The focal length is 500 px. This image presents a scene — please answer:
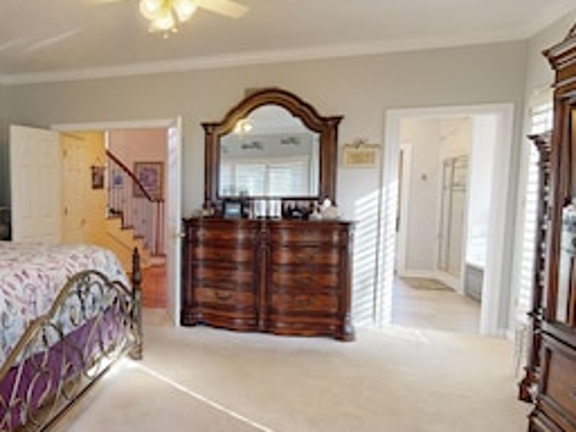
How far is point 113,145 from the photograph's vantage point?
30.0 ft

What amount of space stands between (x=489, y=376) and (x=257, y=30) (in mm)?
3199

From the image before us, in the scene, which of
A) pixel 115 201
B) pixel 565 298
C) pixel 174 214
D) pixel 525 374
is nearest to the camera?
pixel 565 298

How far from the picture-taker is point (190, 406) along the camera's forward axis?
3.07 m

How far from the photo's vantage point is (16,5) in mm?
3287

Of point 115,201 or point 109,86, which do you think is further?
point 115,201

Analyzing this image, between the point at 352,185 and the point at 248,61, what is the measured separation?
1588 millimetres

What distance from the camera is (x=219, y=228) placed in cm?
484

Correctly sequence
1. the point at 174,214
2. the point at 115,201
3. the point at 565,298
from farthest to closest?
the point at 115,201 > the point at 174,214 > the point at 565,298

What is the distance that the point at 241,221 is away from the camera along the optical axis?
4.80 m

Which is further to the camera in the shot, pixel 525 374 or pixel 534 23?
pixel 534 23

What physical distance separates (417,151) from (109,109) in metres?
5.35

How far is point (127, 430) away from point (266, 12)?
3.15 metres

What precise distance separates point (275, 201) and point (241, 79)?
50.2 inches

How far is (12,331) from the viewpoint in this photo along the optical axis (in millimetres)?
2071

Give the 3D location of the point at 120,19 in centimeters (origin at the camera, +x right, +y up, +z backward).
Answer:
(-133, 155, -377)

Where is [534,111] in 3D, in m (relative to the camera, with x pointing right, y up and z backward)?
(1.84, 0.85, -5.01)

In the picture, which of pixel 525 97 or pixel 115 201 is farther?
pixel 115 201

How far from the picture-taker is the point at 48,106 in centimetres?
526

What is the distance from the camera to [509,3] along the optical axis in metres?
4.45

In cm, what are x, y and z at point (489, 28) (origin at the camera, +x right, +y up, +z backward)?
(153, 158, -504)

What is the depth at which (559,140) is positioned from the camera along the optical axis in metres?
3.29

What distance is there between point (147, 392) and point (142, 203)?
19.1 ft
